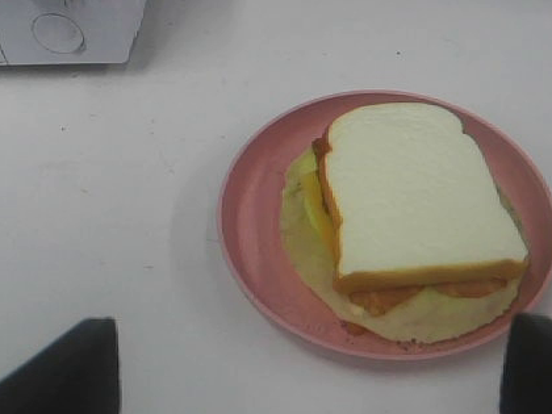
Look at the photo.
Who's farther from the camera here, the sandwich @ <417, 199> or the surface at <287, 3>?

the surface at <287, 3>

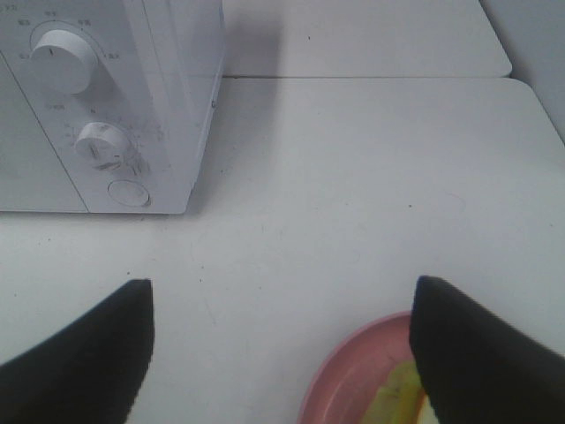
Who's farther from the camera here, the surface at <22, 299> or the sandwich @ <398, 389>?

the surface at <22, 299>

